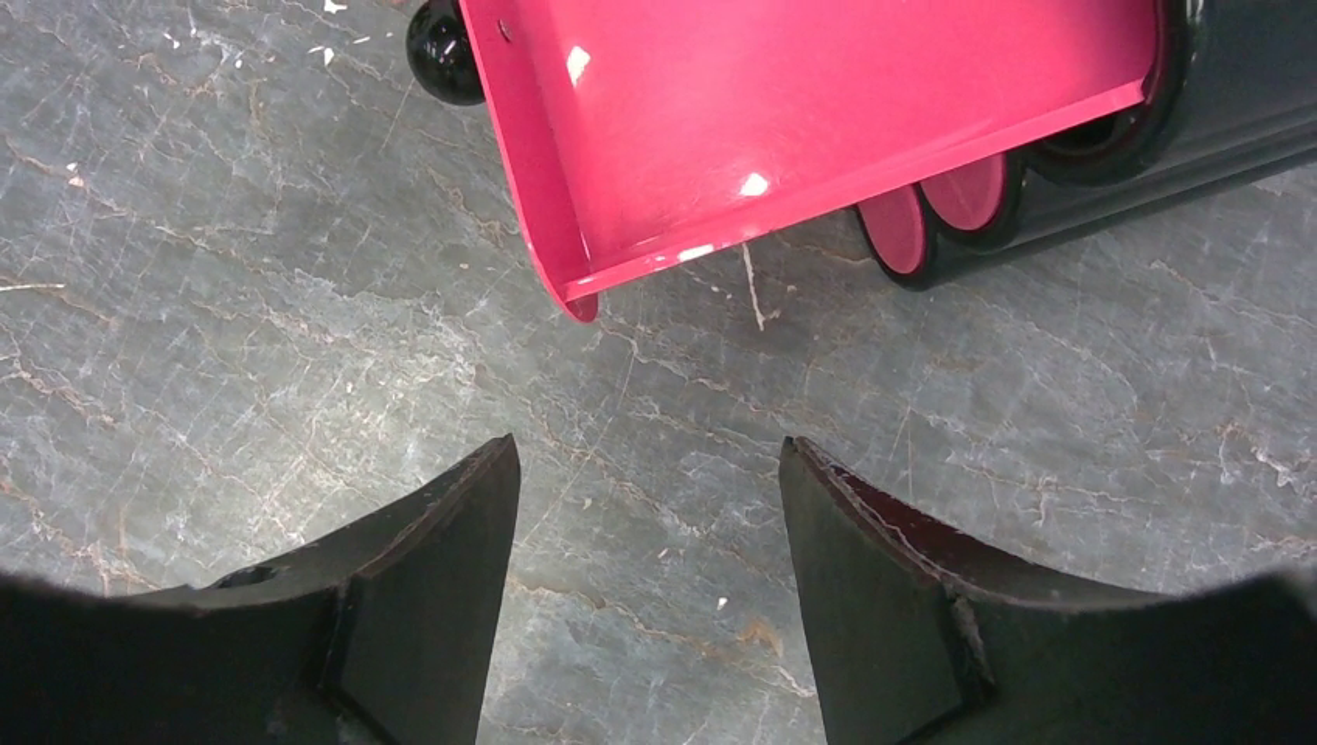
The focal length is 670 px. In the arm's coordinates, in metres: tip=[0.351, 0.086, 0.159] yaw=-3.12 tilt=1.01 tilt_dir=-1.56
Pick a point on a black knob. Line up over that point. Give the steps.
Black knob: at (441, 58)
Spot straight below the gripper: (642, 454)
Error right in the image ≈ -0.060 m
Error up in the image ≈ 0.112 m
Image right, in the arm's axes = (cos(yaw), sin(yaw)) = (cos(-3.12), sin(-3.12)) = (-1.000, -0.022)
Image up, in the arm's axes = (-sin(yaw), cos(yaw)) = (0.022, -1.000)
Move = error right · image right + error up · image up = -0.060 · (-1.000, -0.022) + 0.112 · (0.022, -1.000) = (0.062, -0.111) m
Target = tip + move = (0.351, 0.086) + (0.062, -0.111) = (0.413, -0.025) m
Length of the move = √(0.062² + (-0.111)²) = 0.127 m
Already lined up (within 0.02 m)? 0.127 ≥ 0.02, so no
